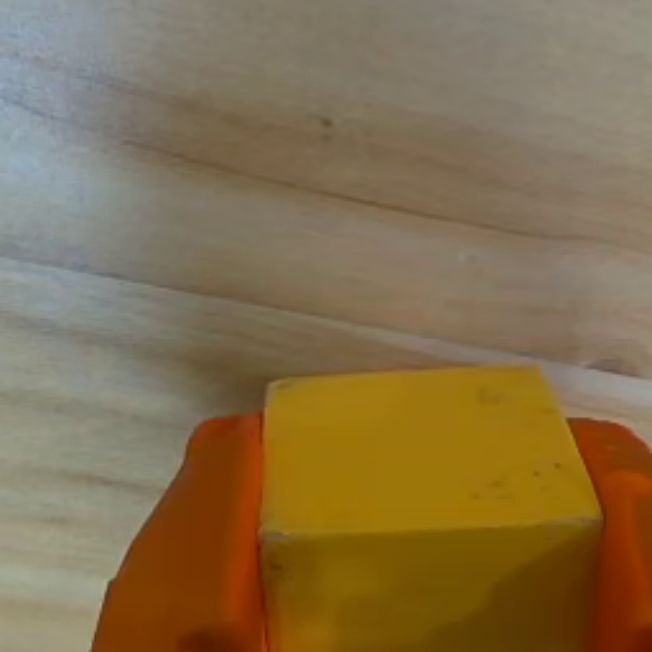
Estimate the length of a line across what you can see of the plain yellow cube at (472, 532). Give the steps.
True size ≈ 3.9 cm
Endpoints: (260, 540), (598, 528)
Size in pixels = √((598 − 260)² + (540 − 528)²) = 338 px
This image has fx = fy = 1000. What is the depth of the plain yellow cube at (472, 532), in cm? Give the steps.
Depth = focal length × true size / size in pixels = 1000 × 3.9 / 338 = 11.5 cm
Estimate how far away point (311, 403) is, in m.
0.136
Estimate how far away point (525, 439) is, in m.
0.126
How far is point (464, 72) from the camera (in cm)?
13.1
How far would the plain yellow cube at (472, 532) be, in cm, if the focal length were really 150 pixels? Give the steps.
Depth = focal length × true size / size in pixels = 150 × 3.9 / 338 = 1.7 cm
